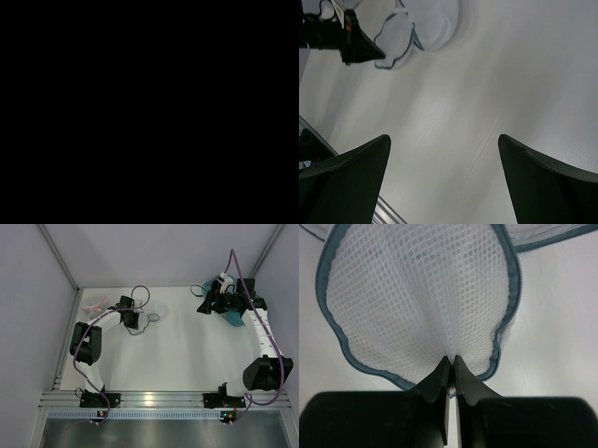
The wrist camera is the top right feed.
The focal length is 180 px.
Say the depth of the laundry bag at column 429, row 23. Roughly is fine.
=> About 44 centimetres from the camera.
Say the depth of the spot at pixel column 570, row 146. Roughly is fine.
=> About 31 centimetres from the camera.
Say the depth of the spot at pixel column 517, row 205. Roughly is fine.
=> About 11 centimetres from the camera.
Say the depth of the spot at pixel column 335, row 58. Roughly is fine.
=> About 61 centimetres from the camera.
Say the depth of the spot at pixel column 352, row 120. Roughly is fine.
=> About 56 centimetres from the camera.
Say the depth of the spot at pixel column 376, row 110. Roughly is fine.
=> About 51 centimetres from the camera.
